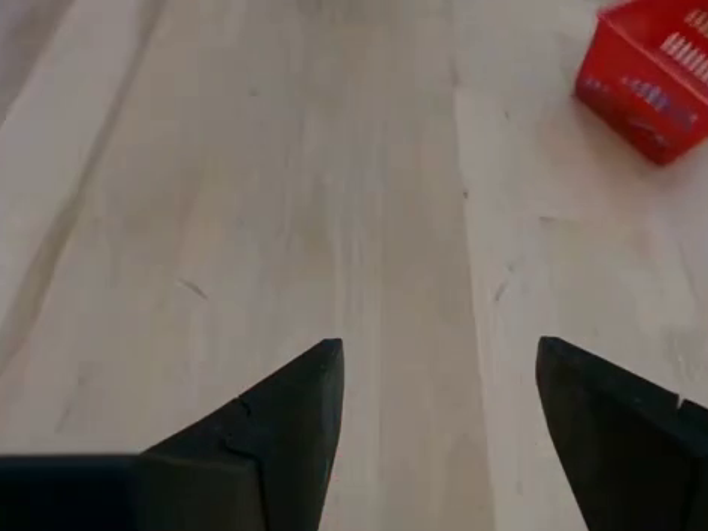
The camera is separated from the red basket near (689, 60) by 0.380m.
To grasp the red basket, the jaws have to slide right.
In this camera frame, the fingers aim at the red basket once they move up.
